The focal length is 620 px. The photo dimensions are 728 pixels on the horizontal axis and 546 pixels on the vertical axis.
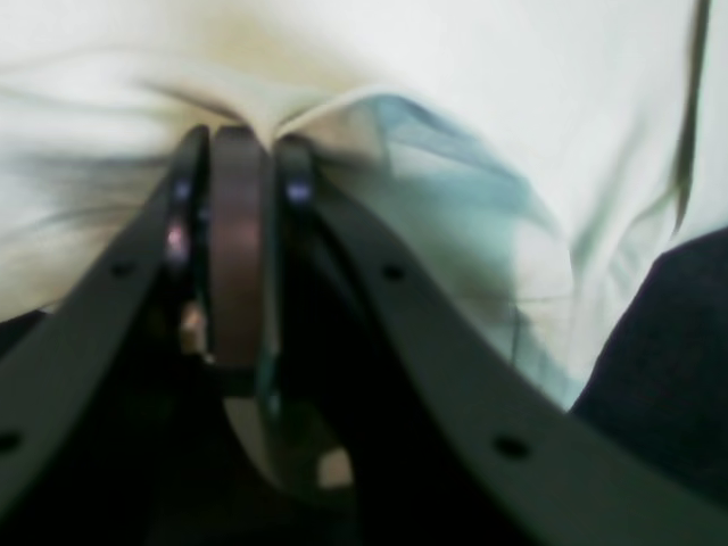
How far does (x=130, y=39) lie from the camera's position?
13.4 centimetres

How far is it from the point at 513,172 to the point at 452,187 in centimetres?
1.3

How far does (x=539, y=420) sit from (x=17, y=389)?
0.054 m

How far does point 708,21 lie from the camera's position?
139 millimetres

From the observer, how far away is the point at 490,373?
0.240 feet

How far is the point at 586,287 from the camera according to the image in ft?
0.489

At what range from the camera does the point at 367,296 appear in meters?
0.084

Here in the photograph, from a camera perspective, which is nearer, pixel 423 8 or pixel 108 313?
pixel 108 313

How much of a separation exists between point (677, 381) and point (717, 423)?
1.6cm

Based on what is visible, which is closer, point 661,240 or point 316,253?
point 316,253

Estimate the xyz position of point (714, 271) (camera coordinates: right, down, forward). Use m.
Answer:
(0.086, -0.001, 0.173)

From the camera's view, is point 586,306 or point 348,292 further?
point 586,306

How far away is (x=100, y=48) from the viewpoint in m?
0.134

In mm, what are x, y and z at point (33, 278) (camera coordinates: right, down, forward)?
(-86, 2, 152)

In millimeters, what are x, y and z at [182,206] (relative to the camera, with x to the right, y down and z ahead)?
(-28, -10, 93)

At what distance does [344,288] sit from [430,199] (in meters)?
0.057

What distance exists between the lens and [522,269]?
0.146 metres

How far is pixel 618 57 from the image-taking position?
0.457 ft

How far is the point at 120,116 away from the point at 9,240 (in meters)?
0.048

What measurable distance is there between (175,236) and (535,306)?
8.9cm

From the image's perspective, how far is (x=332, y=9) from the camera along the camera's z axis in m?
0.134
